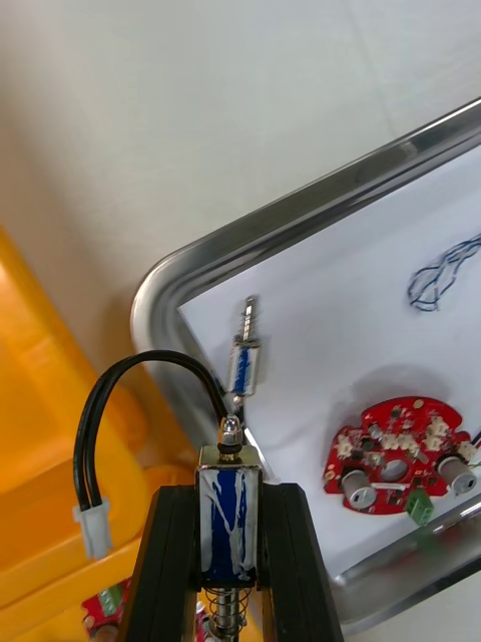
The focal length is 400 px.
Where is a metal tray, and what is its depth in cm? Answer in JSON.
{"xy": [378, 587], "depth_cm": 24.7}
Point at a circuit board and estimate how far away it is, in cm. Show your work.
Pixel: (396, 448)
Edge pixels: (323, 483), (460, 430)
Span in pixels = √((460 - 323)² + (483 - 430)²) = 147 px
True span ≈ 9.0 cm
Depth = focal length · true span / span in pixels = 400 · 9.0 / 147 = 24.5 cm
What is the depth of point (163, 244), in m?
0.21
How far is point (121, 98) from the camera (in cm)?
19.3
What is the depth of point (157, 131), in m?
0.20
